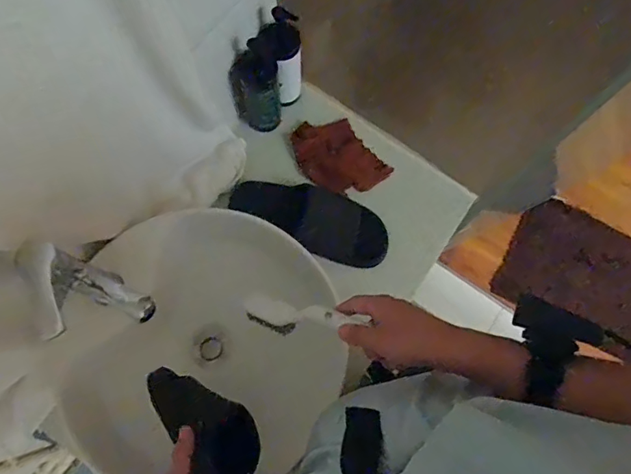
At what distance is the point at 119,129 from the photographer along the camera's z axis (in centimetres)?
73.2

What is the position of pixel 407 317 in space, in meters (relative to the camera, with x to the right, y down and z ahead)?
(0.097, 0.086, 0.505)

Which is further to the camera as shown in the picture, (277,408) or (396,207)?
(396,207)

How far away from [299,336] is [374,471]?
0.364m

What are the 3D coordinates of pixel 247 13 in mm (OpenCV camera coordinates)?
(-104, -343, 732)

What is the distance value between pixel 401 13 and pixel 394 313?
0.548 meters

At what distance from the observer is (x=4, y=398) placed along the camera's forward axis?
711 millimetres

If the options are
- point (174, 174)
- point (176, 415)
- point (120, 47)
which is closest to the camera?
point (176, 415)

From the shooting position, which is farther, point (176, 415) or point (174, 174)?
point (174, 174)

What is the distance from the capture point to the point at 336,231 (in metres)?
0.867

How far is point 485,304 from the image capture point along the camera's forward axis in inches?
56.34

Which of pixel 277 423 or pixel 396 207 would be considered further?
pixel 396 207

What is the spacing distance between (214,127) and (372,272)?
372 mm

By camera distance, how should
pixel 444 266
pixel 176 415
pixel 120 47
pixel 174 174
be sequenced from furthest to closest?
pixel 444 266
pixel 174 174
pixel 120 47
pixel 176 415

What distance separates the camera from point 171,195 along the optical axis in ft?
2.642

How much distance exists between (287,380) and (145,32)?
56.5 cm

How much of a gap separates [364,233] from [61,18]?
55.6cm

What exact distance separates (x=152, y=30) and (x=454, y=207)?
0.579 meters

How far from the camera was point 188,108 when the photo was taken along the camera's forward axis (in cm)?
78.6

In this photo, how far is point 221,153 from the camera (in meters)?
0.849

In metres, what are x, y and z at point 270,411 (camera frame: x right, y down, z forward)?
(-0.070, 0.271, 0.739)

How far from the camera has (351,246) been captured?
0.857 m

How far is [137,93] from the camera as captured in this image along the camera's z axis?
2.396 feet
